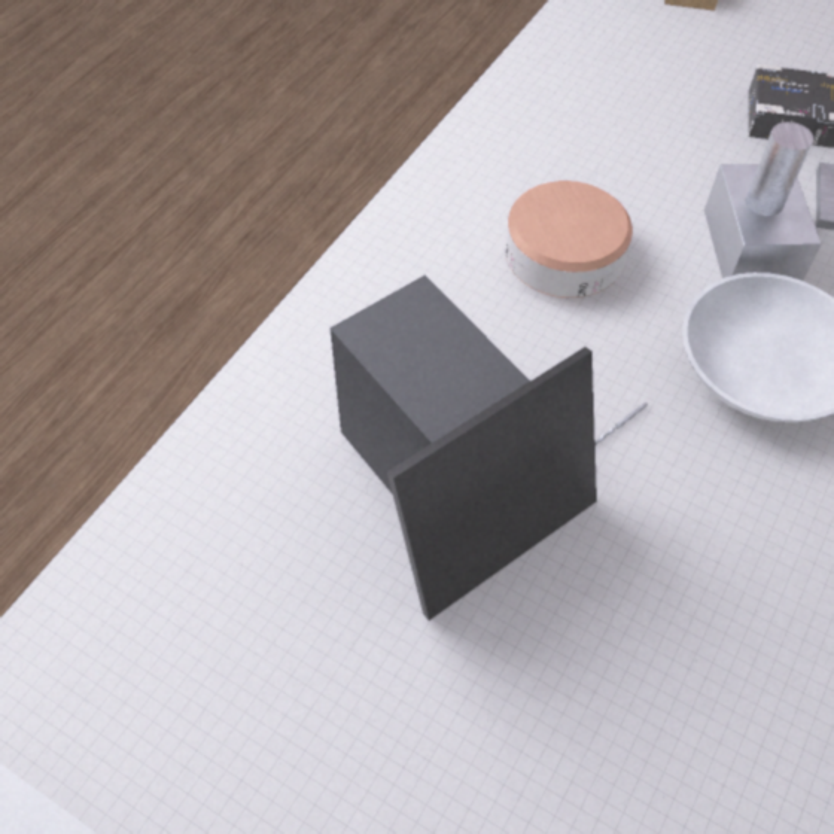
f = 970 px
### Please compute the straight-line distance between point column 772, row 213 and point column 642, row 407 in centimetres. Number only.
16.3

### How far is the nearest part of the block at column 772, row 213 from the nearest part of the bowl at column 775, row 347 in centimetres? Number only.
0.9

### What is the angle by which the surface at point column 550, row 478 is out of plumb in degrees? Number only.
15

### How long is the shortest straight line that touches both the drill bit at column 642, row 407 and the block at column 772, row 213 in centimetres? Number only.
11.7

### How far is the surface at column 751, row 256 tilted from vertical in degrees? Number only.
0

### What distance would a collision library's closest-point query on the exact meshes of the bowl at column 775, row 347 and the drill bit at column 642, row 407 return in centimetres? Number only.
3.5

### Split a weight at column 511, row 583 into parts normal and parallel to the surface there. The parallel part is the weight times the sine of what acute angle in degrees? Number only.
0

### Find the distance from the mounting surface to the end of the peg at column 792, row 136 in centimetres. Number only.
5.6

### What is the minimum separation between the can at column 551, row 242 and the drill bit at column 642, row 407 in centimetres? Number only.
9.0

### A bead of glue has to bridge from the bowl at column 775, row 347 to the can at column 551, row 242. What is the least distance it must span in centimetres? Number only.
5.5

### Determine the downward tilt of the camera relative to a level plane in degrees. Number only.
57

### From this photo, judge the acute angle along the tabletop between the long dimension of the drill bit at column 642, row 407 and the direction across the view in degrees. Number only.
40

